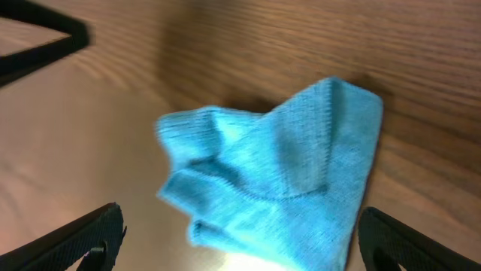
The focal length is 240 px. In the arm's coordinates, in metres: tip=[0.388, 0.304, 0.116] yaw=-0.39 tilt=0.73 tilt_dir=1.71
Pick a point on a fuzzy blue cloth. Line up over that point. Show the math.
Fuzzy blue cloth: pixel (266, 184)
Where the gripper would land: (289, 205)
Error right in the image: about -0.016 m
Error up in the image: about 0.015 m
Image right, in the arm's axes = (cos(yaw), sin(yaw)) = (cos(-0.39), sin(-0.39)) = (0.925, -0.380)
Image up, in the arm's axes = (-sin(yaw), cos(yaw)) = (0.380, 0.925)
Move = error right * image right + error up * image up = -0.016 * (0.925, -0.380) + 0.015 * (0.380, 0.925) = (-0.009, 0.020) m
Goal = tip + move = (0.388, 0.304) + (-0.009, 0.020) = (0.379, 0.324) m
Length of the move = sqrt((-0.009)^2 + 0.020^2) = 0.022 m
Lined up to begin with (within 0.02 m)? 0.022 >= 0.02, so no
